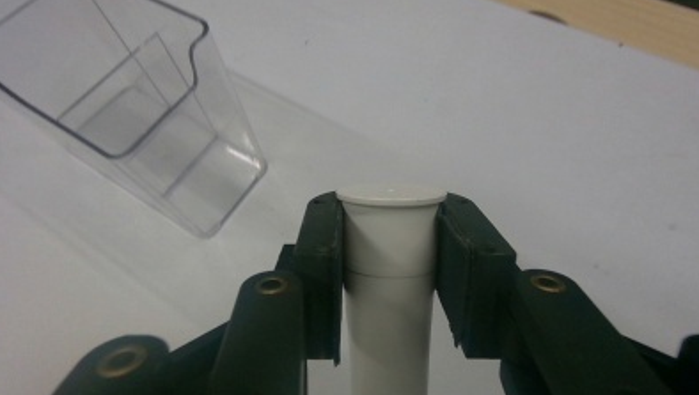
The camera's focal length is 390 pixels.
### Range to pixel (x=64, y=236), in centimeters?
22.0 cm

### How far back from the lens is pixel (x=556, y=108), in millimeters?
244 mm

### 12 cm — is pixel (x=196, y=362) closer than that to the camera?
Yes

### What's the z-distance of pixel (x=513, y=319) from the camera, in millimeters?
68 mm

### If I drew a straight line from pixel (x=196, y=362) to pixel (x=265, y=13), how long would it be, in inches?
11.4 in

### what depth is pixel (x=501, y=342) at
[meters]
0.073 m

